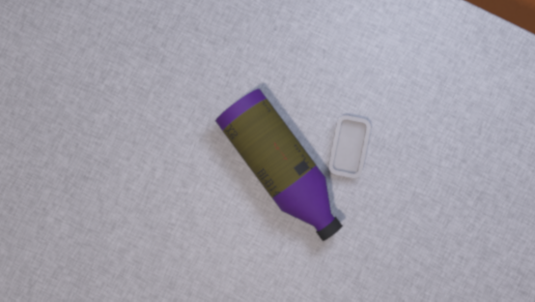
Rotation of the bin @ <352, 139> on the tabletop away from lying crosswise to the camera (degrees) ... 79°
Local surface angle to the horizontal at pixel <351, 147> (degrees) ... 0°
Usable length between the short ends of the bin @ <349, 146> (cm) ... 6.3 centimeters
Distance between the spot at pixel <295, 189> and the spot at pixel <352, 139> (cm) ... 10.6 centimeters
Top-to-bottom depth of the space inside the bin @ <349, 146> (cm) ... 1.1 centimeters
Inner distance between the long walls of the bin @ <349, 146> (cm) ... 3.1 centimeters
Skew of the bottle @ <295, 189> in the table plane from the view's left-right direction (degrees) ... 53°
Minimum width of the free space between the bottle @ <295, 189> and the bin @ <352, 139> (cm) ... 1.2 centimeters
